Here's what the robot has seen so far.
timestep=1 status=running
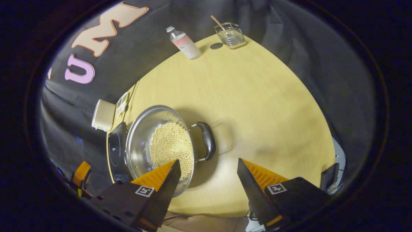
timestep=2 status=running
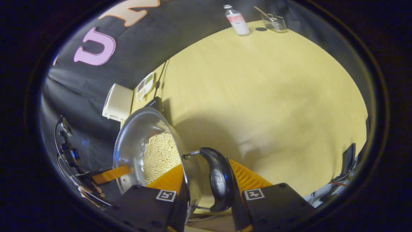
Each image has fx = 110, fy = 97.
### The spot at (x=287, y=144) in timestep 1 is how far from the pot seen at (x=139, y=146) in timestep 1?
Around 432 mm.

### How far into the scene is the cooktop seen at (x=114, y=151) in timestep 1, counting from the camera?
Estimated at 391 mm.

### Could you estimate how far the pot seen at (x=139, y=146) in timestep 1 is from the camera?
Somewhere near 327 mm.

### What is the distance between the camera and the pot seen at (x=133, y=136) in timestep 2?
Maybe 251 mm.

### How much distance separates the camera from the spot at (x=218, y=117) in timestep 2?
I'd say 288 mm.

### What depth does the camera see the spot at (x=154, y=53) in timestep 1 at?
451 mm from the camera.

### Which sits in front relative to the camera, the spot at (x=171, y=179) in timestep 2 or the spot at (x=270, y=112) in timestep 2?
the spot at (x=171, y=179) in timestep 2

